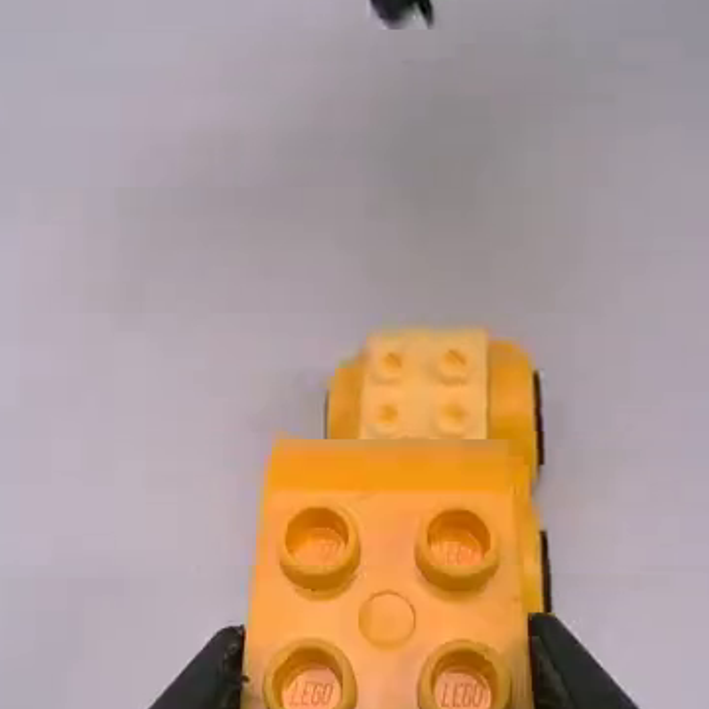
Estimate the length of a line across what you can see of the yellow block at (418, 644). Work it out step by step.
Real size ≈ 3.1 cm
Opposite edges: (247, 644), (526, 644)
Size in the image = 526 - 247 = 279 px
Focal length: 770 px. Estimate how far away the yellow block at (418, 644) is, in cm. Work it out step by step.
Depth = focal length × real size / size in the image = 770 × 3.1 / 279 = 8.6 cm
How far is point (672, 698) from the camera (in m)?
0.183
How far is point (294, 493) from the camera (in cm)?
9.5
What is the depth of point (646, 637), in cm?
19.2
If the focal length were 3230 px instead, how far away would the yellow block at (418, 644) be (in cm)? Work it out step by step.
Depth = focal length × real size / size in the image = 3230 × 3.1 / 279 = 35.9 cm
